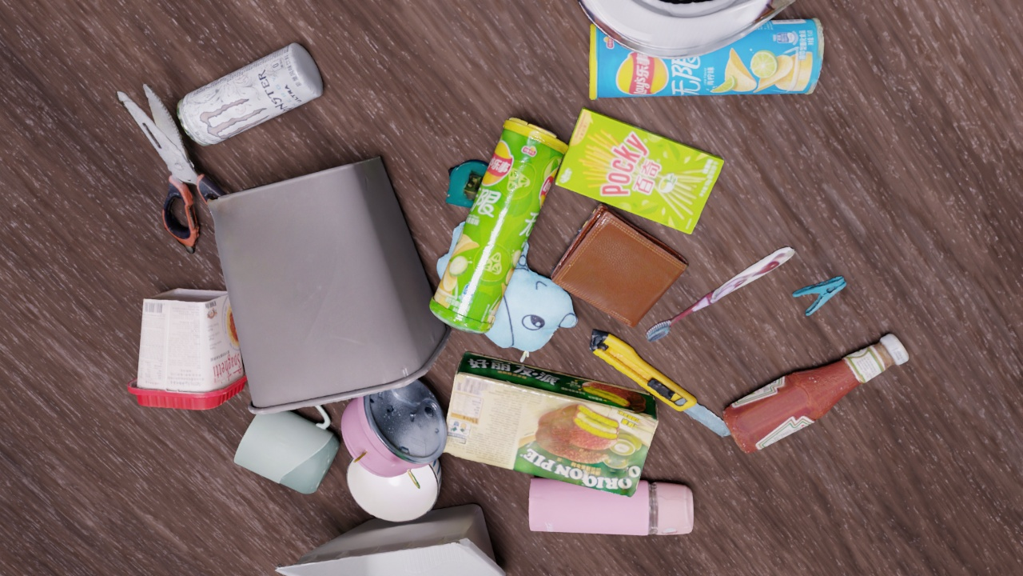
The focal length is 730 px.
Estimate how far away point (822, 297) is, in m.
0.80
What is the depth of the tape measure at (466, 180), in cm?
79.8
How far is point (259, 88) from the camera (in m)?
0.74
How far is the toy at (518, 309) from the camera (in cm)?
82.6
